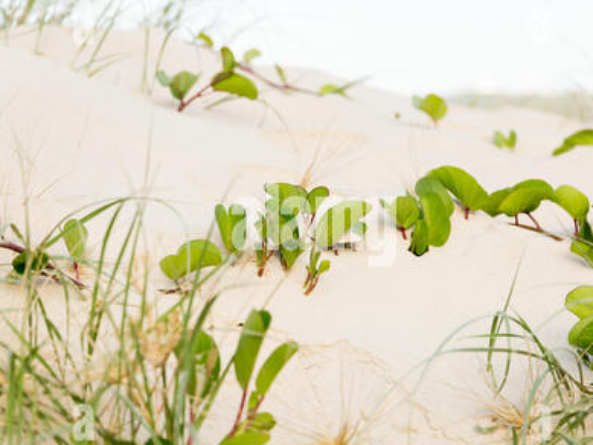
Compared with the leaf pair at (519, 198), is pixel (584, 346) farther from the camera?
No.
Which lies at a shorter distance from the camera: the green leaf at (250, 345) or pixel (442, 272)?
The green leaf at (250, 345) is closer.
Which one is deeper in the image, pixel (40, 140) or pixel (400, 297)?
The farther one is pixel (40, 140).
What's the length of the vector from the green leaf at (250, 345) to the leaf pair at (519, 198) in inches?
They're about 19.3 inches apart.
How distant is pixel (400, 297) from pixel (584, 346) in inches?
My estimate is 7.9 inches.
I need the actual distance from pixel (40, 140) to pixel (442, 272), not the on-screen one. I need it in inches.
I get 20.6 inches.
